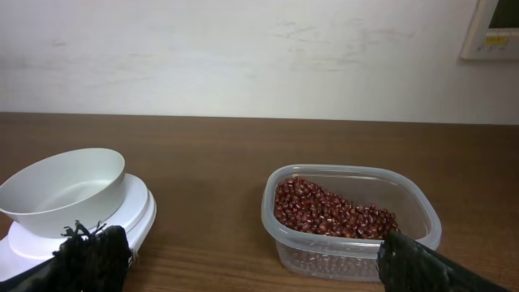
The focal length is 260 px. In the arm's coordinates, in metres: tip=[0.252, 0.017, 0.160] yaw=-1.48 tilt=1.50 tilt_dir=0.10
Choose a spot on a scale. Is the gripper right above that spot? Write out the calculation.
Scale: pixel (27, 248)
Going straight down, the gripper lands: below the picture
Error right in the picture ~ -0.239 m
Error up in the picture ~ 0.114 m
Picture right, in the arm's axes = (cos(yaw), sin(yaw)) = (cos(-1.48), sin(-1.48)) = (0.091, -0.996)
Picture up, in the arm's axes = (-sin(yaw), cos(yaw)) = (0.996, 0.091)
Move = error right * picture right + error up * picture up = -0.239 * (0.091, -0.996) + 0.114 * (0.996, 0.091) = (0.092, 0.248) m
New position = tip + move = (0.252, 0.017) + (0.092, 0.248) = (0.344, 0.265) m
Length of the move = sqrt(0.092**2 + 0.248**2) = 0.265 m
Lined up (within 0.02 m)? 0.265 >= 0.02, so no
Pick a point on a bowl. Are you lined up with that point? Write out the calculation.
Bowl: pixel (63, 191)
Going straight down, the gripper lands: below the picture
Error right in the picture ~ -0.250 m
Error up in the picture ~ 0.191 m
Picture right, in the arm's axes = (cos(yaw), sin(yaw)) = (cos(-1.48), sin(-1.48)) = (0.091, -0.996)
Picture up, in the arm's axes = (-sin(yaw), cos(yaw)) = (0.996, 0.091)
Move = error right * picture right + error up * picture up = -0.250 * (0.091, -0.996) + 0.191 * (0.996, 0.091) = (0.167, 0.266) m
New position = tip + move = (0.252, 0.017) + (0.167, 0.266) = (0.419, 0.283) m
Length of the move = sqrt(0.167**2 + 0.266**2) = 0.314 m
Lined up (within 0.02 m)? 0.314 >= 0.02, so no
